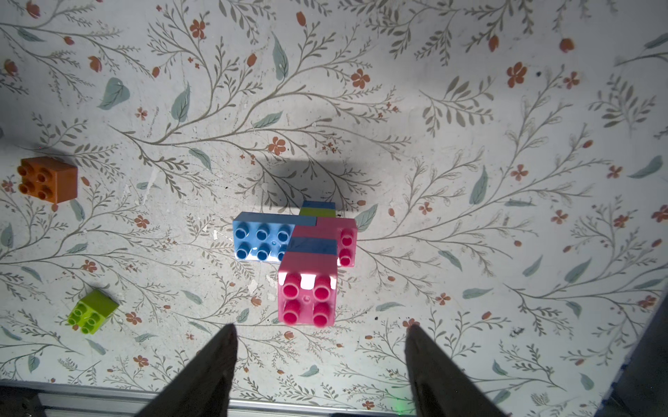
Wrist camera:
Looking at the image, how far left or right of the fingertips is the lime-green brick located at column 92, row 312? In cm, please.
Just about 25.6 cm left.
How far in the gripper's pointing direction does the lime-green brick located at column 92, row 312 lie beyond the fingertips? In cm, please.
About 11.4 cm.
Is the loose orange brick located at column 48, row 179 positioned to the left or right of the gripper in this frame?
Left, that's it.
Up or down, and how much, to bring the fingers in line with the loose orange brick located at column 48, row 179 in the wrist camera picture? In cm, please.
1.2 cm up in the tool frame.
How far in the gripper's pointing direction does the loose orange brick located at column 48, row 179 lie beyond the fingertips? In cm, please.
Roughly 13.3 cm.
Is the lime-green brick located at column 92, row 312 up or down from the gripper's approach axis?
The gripper should go down.
